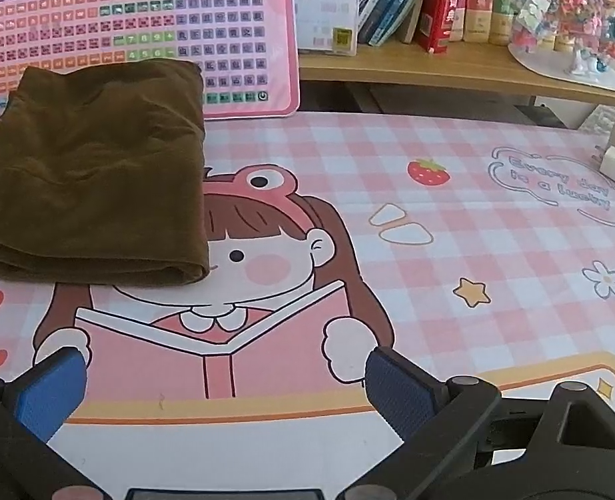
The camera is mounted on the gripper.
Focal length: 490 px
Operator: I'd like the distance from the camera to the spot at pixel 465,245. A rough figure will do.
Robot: 14in
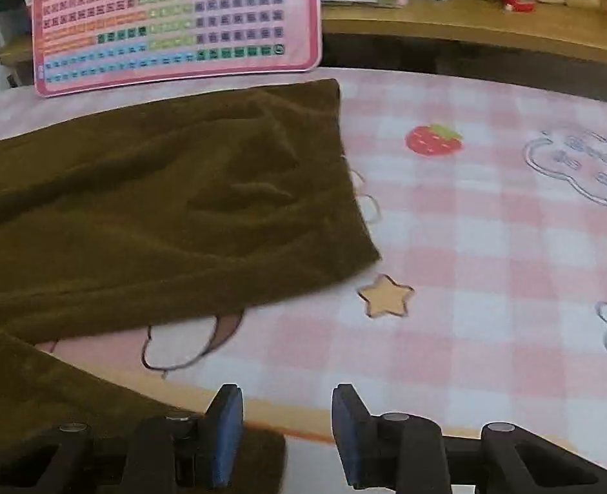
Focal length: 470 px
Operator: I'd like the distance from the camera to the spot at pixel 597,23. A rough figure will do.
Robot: 15in
